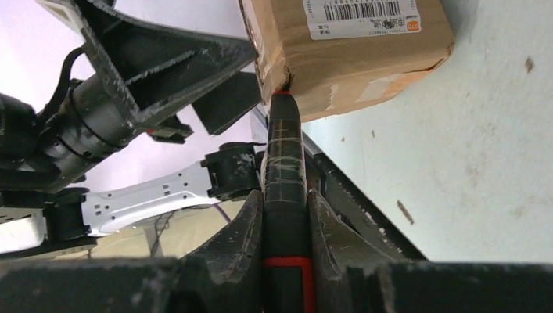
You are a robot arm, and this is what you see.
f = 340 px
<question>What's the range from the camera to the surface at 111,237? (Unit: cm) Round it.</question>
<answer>The depth is 87cm.</answer>
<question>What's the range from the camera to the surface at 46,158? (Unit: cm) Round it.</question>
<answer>The depth is 26cm.</answer>
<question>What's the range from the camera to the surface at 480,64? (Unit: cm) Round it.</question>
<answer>The depth is 21cm.</answer>
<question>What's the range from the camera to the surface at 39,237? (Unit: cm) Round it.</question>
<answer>The depth is 45cm.</answer>
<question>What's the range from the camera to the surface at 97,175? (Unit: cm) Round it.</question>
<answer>The depth is 78cm.</answer>
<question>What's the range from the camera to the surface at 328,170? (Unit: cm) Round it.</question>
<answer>The depth is 47cm.</answer>
